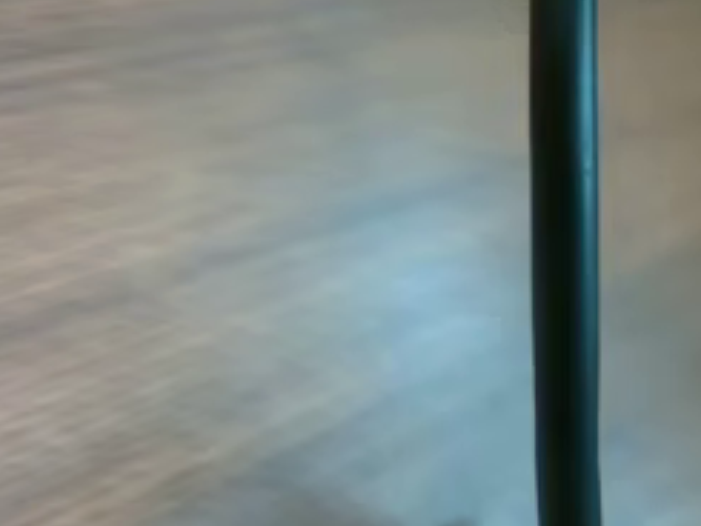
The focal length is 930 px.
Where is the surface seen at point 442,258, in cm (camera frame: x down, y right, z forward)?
(-0.1, 2.9, 29.6)

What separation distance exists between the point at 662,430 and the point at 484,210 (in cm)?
11.4

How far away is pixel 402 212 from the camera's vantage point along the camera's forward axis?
29.0 cm

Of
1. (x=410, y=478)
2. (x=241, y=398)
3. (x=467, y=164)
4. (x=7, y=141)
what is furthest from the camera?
(x=467, y=164)

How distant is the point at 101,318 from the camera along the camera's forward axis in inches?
9.64

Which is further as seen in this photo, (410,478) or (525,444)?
(525,444)

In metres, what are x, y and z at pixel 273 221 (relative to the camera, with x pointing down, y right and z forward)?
(-0.011, -0.020, 0.270)

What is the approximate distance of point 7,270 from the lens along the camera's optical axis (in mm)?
236

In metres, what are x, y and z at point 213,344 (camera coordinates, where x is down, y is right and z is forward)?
(0.021, -0.034, 0.257)

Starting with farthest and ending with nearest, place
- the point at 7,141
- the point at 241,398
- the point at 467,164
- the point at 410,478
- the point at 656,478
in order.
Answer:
the point at 656,478, the point at 467,164, the point at 410,478, the point at 241,398, the point at 7,141

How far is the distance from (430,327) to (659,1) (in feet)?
0.574

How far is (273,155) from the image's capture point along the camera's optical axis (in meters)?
0.272

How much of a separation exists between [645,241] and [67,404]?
20.9 centimetres

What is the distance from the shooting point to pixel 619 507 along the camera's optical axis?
0.322 meters

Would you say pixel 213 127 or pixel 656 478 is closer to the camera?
pixel 213 127

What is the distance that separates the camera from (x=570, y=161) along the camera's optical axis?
0.080m

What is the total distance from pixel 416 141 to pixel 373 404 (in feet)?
0.271

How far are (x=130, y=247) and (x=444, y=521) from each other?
123 mm

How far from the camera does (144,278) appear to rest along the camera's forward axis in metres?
0.251

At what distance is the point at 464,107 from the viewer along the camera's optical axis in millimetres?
306

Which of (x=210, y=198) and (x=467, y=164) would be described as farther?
(x=467, y=164)

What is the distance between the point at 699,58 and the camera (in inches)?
14.57

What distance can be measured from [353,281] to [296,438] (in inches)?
1.89
